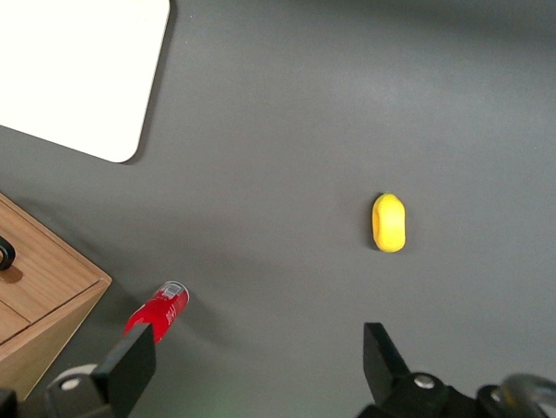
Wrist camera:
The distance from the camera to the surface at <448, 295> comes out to 0.56m.
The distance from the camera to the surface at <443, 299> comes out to 0.56m.
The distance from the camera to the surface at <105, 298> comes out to 0.60m.
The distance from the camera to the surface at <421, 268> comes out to 0.55m.
